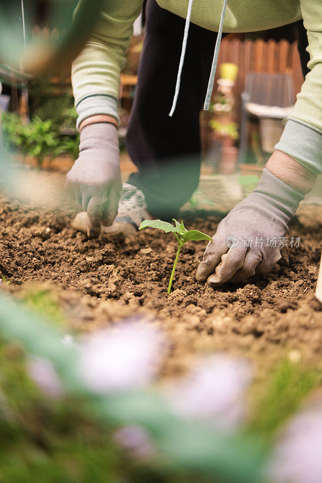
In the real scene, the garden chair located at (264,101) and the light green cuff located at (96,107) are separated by 327.5 centimeters, point to point.
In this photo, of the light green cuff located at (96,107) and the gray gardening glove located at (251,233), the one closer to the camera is the gray gardening glove.
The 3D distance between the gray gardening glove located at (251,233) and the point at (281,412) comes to 42.5 centimeters.
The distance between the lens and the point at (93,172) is 95.7 centimeters.
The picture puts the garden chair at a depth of 402.4 centimeters.
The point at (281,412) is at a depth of 46.4 centimeters.
